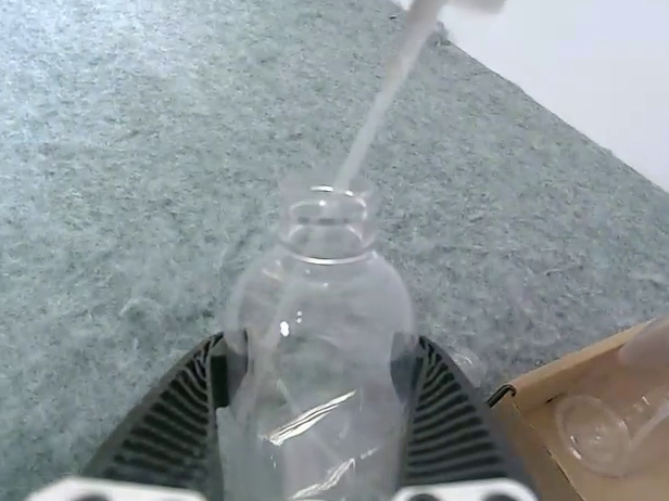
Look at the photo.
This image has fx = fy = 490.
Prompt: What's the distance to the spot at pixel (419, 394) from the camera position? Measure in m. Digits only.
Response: 0.10

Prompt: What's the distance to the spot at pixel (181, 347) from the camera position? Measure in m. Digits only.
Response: 0.22

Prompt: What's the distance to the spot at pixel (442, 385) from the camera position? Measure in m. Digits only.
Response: 0.10

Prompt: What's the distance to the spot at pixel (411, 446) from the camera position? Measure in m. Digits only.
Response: 0.09

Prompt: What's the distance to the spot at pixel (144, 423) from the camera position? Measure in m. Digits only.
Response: 0.09

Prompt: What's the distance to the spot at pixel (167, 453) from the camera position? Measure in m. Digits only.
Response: 0.08

